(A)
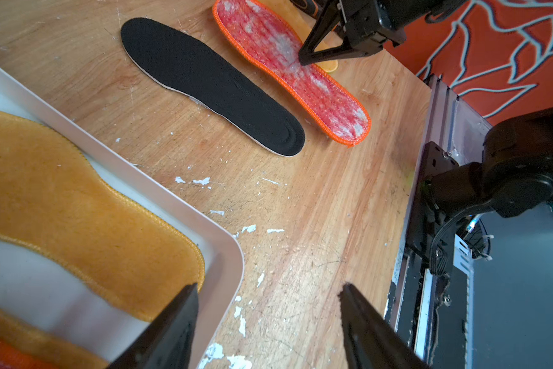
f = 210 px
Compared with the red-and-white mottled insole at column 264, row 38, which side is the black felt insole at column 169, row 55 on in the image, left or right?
left
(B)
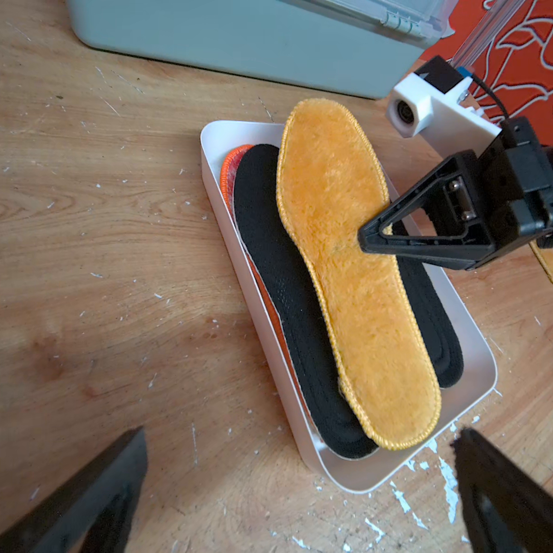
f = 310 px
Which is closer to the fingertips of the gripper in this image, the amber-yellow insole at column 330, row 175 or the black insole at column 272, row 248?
the black insole
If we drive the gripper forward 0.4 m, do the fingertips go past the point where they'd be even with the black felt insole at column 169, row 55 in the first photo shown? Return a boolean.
true
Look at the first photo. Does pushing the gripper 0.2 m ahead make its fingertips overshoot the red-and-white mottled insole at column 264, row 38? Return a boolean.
false
